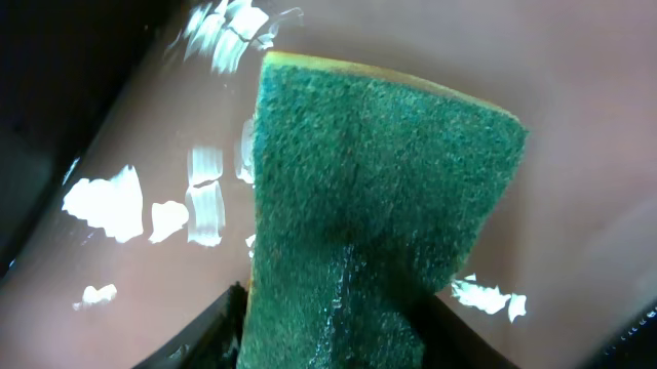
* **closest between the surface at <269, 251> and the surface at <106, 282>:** surface at <269, 251>
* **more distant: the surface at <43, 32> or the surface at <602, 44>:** surface at <602, 44>
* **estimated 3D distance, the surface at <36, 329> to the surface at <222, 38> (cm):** 10.7
